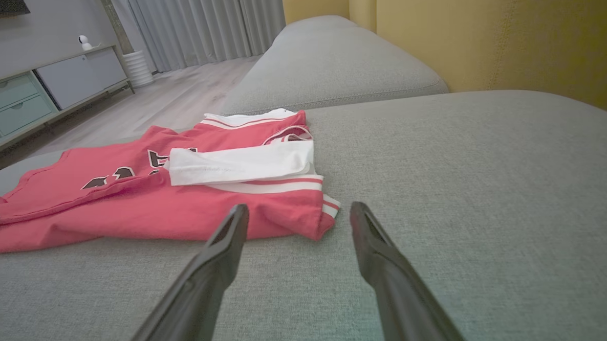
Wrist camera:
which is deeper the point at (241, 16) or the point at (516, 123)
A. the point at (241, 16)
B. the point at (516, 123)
A
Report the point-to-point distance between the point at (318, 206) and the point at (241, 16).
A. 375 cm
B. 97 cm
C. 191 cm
A
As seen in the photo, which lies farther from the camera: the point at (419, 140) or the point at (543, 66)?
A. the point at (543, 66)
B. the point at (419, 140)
A
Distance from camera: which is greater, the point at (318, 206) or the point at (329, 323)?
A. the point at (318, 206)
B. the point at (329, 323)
A
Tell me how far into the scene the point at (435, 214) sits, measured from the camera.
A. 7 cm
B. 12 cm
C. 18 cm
C
